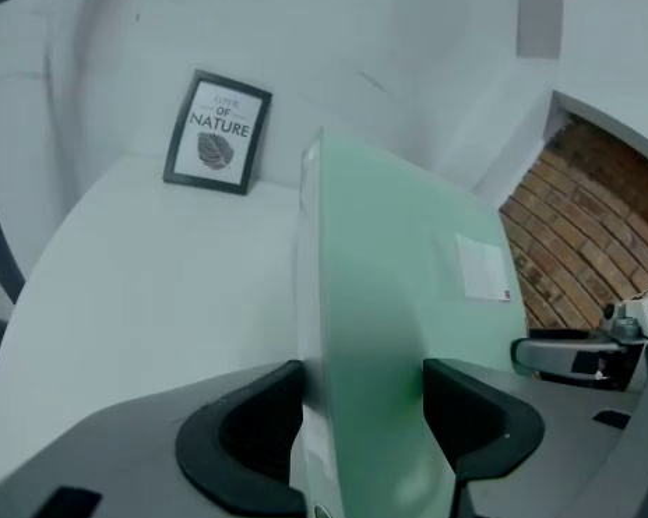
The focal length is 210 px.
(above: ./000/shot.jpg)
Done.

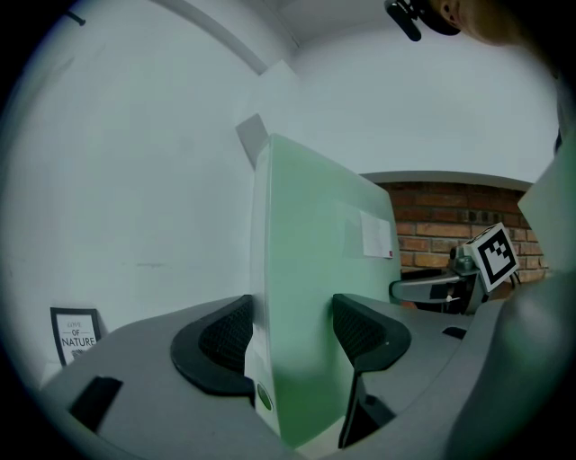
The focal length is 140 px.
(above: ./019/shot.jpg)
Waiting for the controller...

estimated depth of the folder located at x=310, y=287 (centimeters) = 9.2
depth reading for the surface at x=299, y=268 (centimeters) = 9.1
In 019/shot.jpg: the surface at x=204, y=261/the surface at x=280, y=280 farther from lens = surface at x=204, y=261
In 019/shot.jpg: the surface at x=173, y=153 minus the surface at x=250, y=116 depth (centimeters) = -11.6
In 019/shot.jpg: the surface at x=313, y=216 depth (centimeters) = 10.4
